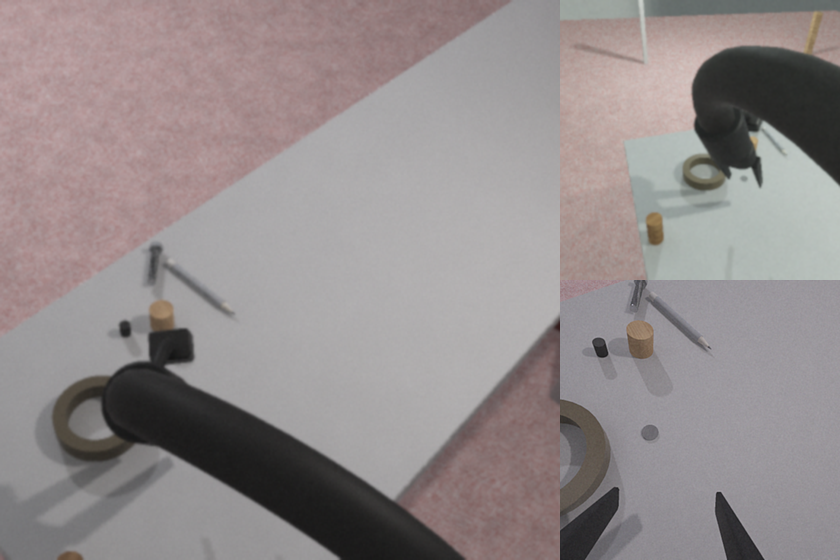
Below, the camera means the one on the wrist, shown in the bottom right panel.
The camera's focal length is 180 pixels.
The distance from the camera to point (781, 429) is 24.9 cm.
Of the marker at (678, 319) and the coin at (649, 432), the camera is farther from the marker.
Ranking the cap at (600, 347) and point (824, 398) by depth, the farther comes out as point (824, 398).
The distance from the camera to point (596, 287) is 112.9 cm.
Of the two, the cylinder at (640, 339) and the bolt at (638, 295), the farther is the bolt.
